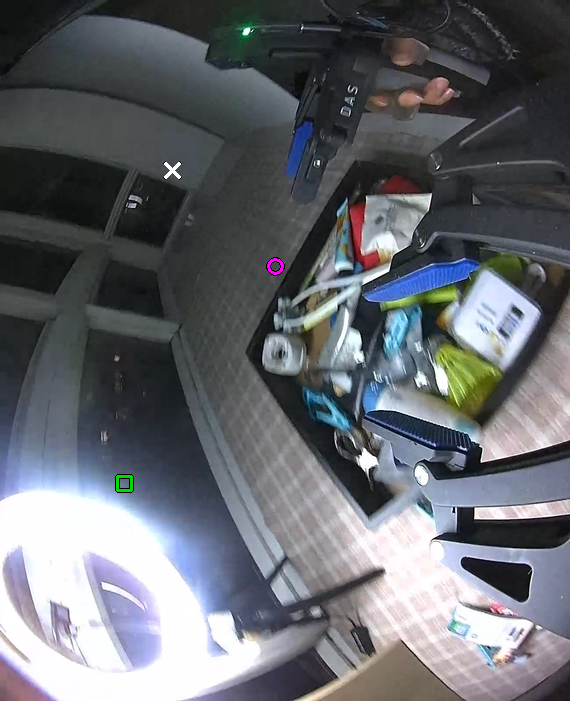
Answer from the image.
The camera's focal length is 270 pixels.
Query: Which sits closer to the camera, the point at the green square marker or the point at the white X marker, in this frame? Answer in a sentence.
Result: Weighing the point at the green square marker against the point at the white X marker for camera distance, the nearer is the point at the green square marker.
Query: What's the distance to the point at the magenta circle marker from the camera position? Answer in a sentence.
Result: In camera coordinates, the point at the magenta circle marker has a depth of 47.7 cm.
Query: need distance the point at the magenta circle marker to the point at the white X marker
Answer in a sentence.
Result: The distance from the point at the magenta circle marker to the point at the white X marker is 115.2 cm.
